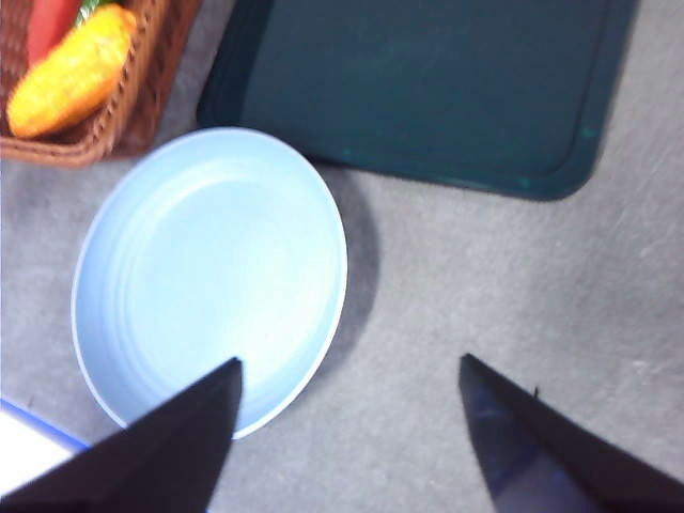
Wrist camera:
TCP line-up move for the tray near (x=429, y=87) ... 48 mm right; 61 mm up
end effector tip to the plate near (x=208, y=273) distance ... 224 mm
remaining TCP advance to the tray ... 211 mm
